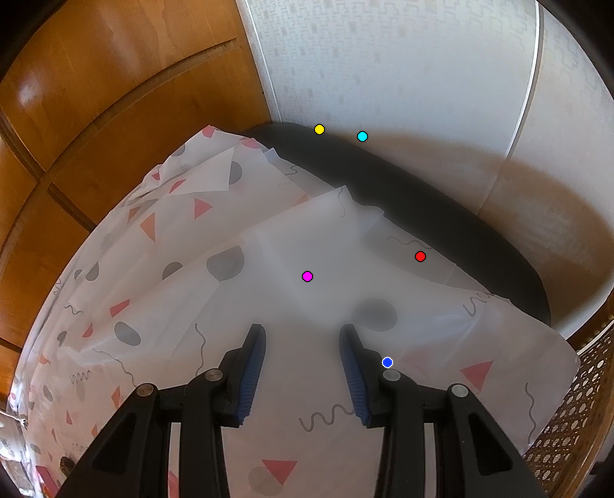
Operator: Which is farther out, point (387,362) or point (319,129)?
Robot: Point (319,129)
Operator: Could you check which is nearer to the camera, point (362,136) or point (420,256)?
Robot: Point (420,256)
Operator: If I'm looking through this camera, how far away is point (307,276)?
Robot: 6.5 inches
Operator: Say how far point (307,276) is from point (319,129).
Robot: 12.1 inches
